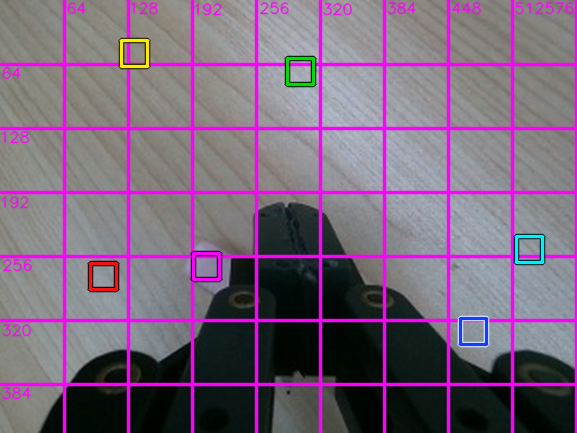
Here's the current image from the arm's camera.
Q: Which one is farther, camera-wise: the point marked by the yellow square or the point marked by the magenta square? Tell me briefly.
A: It's the point marked by the yellow square.
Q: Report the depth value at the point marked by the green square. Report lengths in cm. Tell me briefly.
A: 12 cm from the camera.
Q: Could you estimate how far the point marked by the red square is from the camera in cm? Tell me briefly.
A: Estimated at 13 cm.
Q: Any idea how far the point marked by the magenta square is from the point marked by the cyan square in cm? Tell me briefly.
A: They're about 9 cm apart.
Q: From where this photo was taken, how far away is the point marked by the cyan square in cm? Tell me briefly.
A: It's 11 cm away.
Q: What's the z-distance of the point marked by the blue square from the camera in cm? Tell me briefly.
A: 11 cm.
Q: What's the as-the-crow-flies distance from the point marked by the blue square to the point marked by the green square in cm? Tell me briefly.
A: Around 9 cm, point to point.
